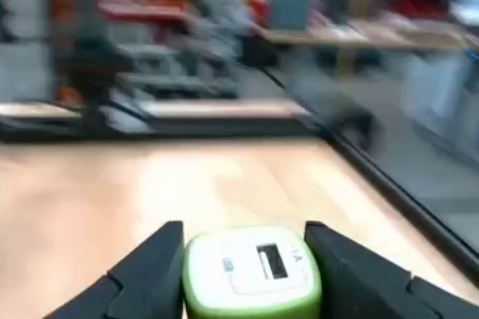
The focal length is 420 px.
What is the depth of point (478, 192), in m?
2.289
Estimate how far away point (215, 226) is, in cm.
45.0
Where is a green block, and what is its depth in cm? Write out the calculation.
Position in the image: (254, 285)
Endpoints: (186, 312), (319, 312)
Size in the image = 319 - 186 = 133 px
Real size ≈ 2.7 cm
Distance = focal length · real size / size in the image = 420 · 2.7 / 133 = 8.5 cm
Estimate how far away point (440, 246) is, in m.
0.428
